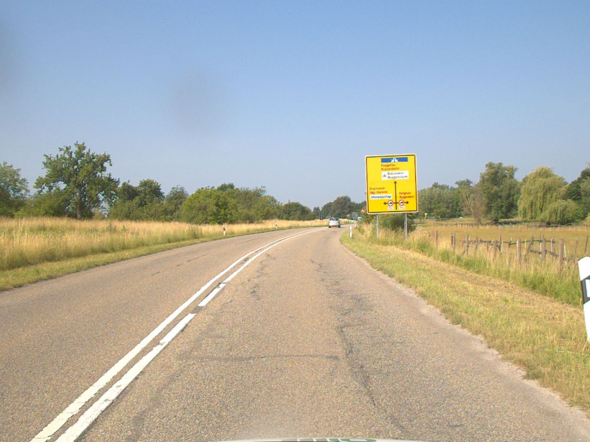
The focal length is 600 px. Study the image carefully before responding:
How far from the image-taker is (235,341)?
7384mm

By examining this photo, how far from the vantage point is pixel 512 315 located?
881cm

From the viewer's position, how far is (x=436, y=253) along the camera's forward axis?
29094mm

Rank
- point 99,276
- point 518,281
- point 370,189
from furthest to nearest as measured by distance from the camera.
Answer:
point 370,189, point 518,281, point 99,276

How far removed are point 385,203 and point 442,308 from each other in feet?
89.2

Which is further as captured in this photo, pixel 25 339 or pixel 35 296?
pixel 35 296

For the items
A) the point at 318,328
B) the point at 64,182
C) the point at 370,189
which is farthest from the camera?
the point at 64,182

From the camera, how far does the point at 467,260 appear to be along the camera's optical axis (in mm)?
22783

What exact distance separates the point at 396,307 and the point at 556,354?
398 centimetres

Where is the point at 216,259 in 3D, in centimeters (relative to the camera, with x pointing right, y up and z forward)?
(-281, -133, 2143)

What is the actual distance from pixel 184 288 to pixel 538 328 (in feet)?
24.7

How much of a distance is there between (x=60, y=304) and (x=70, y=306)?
0.42m

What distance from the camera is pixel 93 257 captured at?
71.7 feet

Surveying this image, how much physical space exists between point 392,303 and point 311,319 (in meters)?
2.16

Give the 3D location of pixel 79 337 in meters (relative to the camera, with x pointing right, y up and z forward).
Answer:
(-2.73, -1.40, 7.56)

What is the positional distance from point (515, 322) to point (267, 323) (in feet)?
11.1

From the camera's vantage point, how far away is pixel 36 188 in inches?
2664

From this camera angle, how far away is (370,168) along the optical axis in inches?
1442

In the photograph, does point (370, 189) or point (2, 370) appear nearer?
point (2, 370)

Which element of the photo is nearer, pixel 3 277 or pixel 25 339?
pixel 25 339

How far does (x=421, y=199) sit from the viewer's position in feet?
118

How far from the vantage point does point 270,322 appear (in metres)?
8.71

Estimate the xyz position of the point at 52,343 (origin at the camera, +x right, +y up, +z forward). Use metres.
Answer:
(-2.91, -1.41, 7.19)
